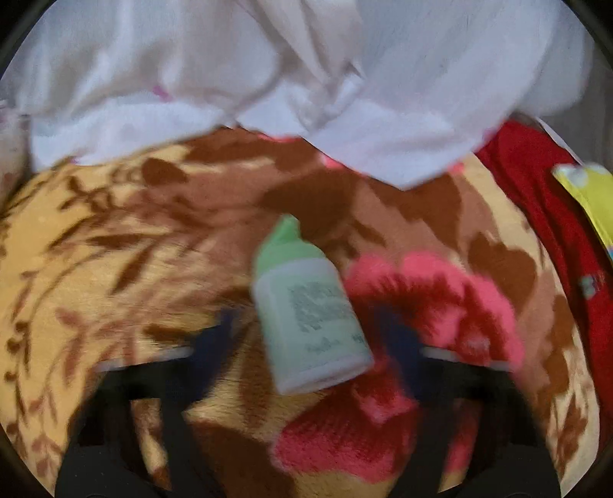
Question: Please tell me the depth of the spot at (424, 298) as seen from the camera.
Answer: Approx. 148 mm

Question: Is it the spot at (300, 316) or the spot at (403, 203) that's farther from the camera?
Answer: The spot at (403, 203)

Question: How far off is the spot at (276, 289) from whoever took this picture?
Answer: Approx. 106 mm

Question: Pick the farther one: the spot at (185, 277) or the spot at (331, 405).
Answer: The spot at (185, 277)

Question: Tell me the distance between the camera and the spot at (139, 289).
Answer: Approx. 135 mm

